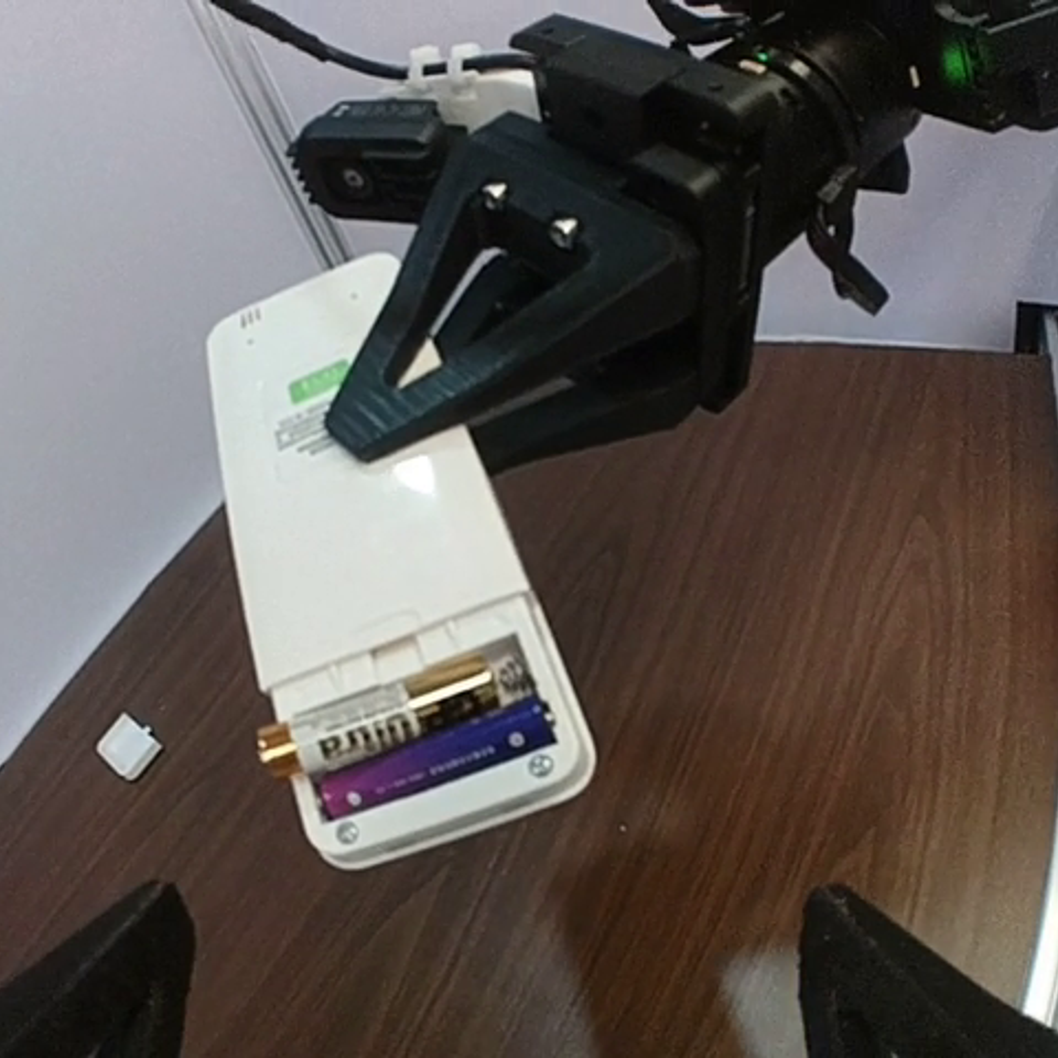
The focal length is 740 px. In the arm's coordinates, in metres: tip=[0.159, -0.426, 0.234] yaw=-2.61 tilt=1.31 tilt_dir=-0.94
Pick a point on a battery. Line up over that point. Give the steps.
Battery: at (519, 728)
Where the gripper would land: below the picture
Gap right in the picture ≈ 0.004 m
Gap up in the picture ≈ 0.036 m
Picture right, in the arm's axes = (cos(yaw), sin(yaw)) = (cos(-2.61), sin(-2.61)) = (-0.862, -0.507)
Picture up, in the arm's axes = (-sin(yaw), cos(yaw)) = (0.507, -0.862)
Move = gap right × picture right + gap up × picture up = 0.004 × (-0.862, -0.507) + 0.036 × (0.507, -0.862) = (0.015, -0.033) m
Goal = tip + move = (0.159, -0.426) + (0.015, -0.033) = (0.174, -0.459) m
Distance to move = √(0.015² + (-0.033)²) = 0.036 m
Lined up before moving (within 0.02 m)? 0.036 ≥ 0.02, so no
